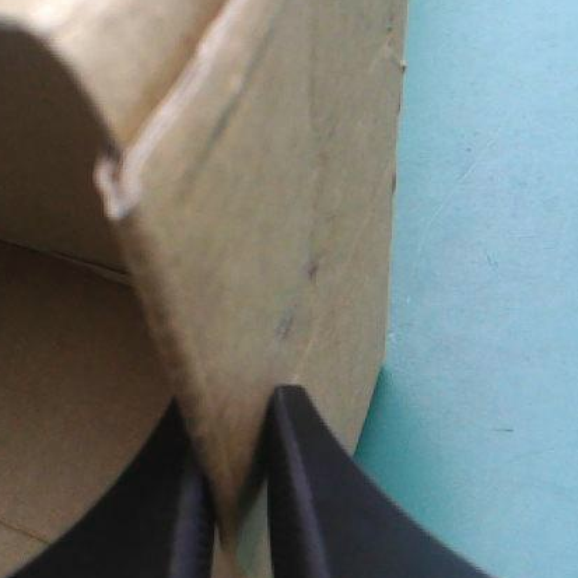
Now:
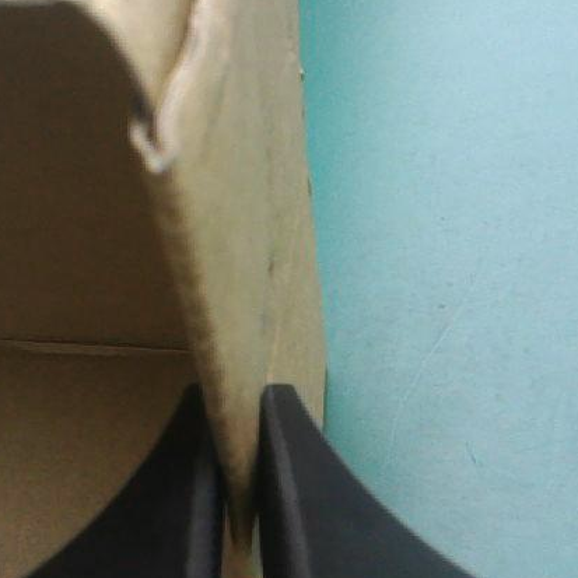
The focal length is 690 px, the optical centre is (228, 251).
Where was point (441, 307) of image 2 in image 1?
[470, 151]
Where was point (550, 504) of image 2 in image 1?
[557, 290]
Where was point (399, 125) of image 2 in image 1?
[439, 13]
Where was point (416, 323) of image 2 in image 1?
[447, 164]
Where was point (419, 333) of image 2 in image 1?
[449, 171]
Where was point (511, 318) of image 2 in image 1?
[531, 157]
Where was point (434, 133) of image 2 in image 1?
[470, 18]
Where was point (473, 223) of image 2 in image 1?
[502, 86]
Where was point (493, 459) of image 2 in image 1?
[509, 260]
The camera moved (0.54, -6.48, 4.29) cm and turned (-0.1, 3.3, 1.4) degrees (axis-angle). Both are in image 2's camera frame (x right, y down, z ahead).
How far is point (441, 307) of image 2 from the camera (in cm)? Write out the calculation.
Match in image 1: (470, 151)
Lens distortion: small
Without the rotation = (470, 151) rotated by (0.1, -3.3, -1.4) degrees = (424, 146)
Disparity in y = 146 - 307 = -161 px
Pixels from centre = 146 - 251 = -105 px
Depth = (focal length * move down - pixels from centre * move ahead) / disparity = (690 * (-6.48) - (-105) * 4.29) / (-161) = (-4471.2 - (-450.45)) / (-161) = -4020.75 / (-161) = 25.0 cm
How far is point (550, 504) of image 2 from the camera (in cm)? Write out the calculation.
Match in image 1: (557, 290)
Lens distortion: small
Without the rotation = (557, 290) rotated by (0.1, -3.3, -1.4) degrees = (510, 280)
Disparity in y = 280 - 504 = -224 px
Pixels from centre = 280 - 251 = 29 px
Depth = (focal length * move down - pixels from centre * move ahead) / disparity = (690 * (-6.48) - 29 * 4.29) / (-224) = (-4471.2 - 124.41) / (-224) = -4595.61 / (-224) = 20.5 cm
